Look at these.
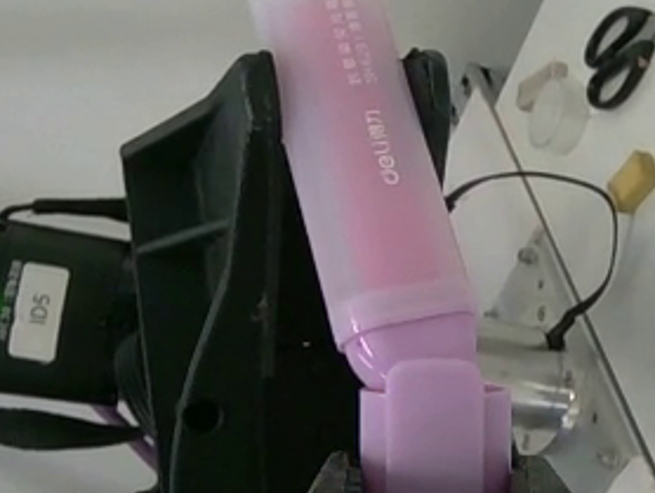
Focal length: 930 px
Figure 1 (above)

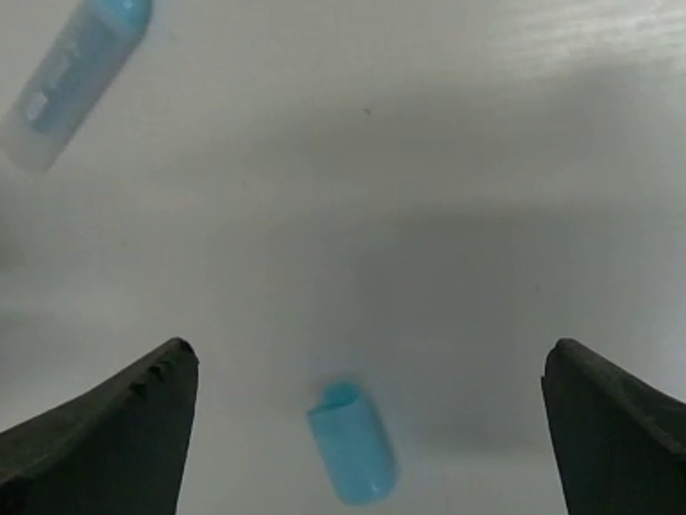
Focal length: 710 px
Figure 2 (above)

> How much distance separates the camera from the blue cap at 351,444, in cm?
26 cm
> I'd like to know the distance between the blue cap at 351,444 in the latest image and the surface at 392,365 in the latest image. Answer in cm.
3 cm
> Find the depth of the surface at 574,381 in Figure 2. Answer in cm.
12 cm
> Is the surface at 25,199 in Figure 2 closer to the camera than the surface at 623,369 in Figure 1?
yes
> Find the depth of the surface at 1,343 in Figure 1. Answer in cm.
29 cm
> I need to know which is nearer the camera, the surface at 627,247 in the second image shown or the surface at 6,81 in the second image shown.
the surface at 627,247 in the second image shown
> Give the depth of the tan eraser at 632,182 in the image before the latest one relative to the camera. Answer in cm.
53 cm
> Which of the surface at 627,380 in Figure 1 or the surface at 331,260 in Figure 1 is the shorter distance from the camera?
the surface at 331,260 in Figure 1
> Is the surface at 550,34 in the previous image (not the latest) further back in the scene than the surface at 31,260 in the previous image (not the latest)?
yes
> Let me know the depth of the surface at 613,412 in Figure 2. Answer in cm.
10 cm
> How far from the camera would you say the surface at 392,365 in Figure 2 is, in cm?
26 cm
